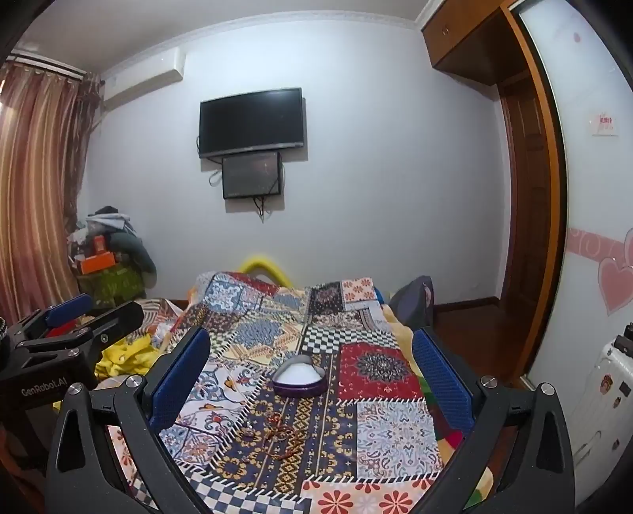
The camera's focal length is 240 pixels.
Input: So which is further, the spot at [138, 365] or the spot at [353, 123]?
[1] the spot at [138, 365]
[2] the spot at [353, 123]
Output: 2
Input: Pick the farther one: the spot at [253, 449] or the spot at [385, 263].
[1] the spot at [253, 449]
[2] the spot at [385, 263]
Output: 2
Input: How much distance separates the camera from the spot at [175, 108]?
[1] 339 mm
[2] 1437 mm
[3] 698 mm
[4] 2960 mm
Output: 2
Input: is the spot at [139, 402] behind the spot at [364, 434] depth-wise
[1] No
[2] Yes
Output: 1
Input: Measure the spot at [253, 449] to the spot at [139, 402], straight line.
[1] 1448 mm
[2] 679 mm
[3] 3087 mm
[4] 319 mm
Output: 4
